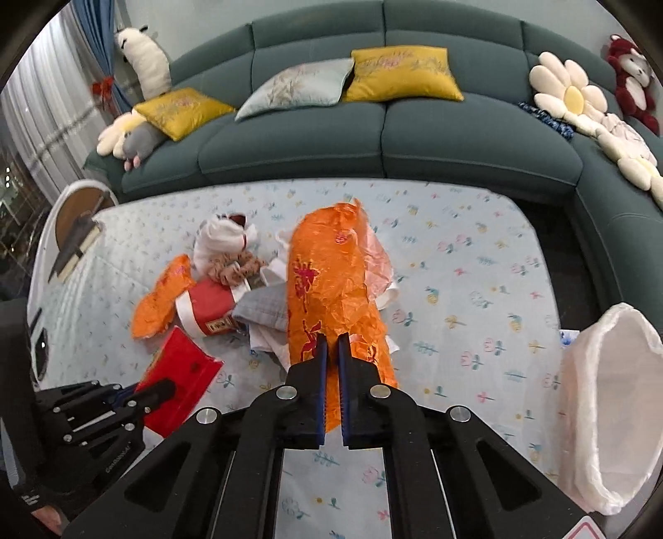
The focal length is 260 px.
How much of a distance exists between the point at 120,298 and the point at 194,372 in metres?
0.304

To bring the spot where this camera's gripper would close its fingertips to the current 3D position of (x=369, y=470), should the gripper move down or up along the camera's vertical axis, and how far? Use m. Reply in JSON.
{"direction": "down", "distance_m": 0.122}

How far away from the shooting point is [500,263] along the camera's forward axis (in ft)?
0.853

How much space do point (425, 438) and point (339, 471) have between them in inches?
6.57

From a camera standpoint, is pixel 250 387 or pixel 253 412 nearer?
pixel 253 412

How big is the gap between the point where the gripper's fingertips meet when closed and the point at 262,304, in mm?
111

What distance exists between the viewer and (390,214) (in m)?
0.336

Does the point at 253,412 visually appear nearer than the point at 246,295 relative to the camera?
Yes

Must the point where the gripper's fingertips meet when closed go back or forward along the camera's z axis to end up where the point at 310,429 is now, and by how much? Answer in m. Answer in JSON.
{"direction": "back", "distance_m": 0.062}

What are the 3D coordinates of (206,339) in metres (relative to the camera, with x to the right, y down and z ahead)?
(-0.148, 0.070, 0.268)

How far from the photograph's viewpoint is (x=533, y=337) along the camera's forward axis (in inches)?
7.92

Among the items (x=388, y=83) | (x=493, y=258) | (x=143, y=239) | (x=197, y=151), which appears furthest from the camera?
(x=197, y=151)

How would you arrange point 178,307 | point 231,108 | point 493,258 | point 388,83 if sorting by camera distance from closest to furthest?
point 178,307, point 493,258, point 388,83, point 231,108

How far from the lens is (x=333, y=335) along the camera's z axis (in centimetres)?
11.8

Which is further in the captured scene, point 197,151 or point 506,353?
point 197,151

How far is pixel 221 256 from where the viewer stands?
0.940 ft

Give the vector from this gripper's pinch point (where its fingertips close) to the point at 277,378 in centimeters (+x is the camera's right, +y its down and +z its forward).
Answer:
(-5.4, 5.9, 10.1)

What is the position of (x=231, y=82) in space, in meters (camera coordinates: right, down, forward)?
(-0.571, -1.100, 1.042)

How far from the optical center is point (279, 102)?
2.545ft

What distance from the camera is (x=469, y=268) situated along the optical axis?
0.868 feet

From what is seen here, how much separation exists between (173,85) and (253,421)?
2.053 metres

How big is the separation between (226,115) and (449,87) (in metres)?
1.071

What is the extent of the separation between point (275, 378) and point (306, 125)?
76.3 centimetres

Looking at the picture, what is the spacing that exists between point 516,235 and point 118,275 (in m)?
0.678

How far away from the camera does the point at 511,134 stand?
1.794ft

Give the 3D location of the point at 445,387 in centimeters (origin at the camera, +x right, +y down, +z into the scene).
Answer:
(9.9, 9.6, 19.9)

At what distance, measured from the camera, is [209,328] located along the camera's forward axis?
248 mm
